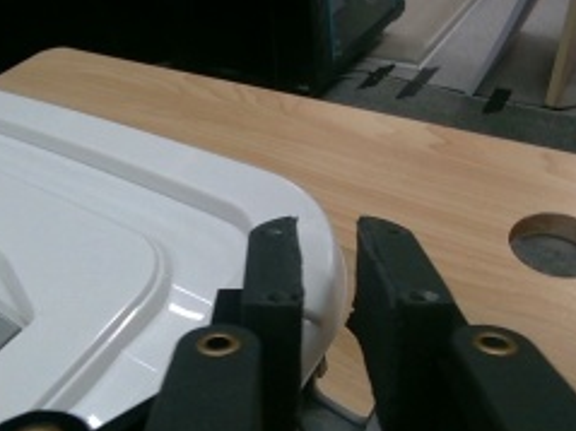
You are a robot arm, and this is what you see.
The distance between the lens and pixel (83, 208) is seventeen centimetres.
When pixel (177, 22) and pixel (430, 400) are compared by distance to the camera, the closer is pixel (430, 400).
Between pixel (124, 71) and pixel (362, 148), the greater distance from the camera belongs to pixel (124, 71).
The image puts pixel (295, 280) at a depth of eight centimetres.
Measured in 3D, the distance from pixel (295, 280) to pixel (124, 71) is forty-nine centimetres.
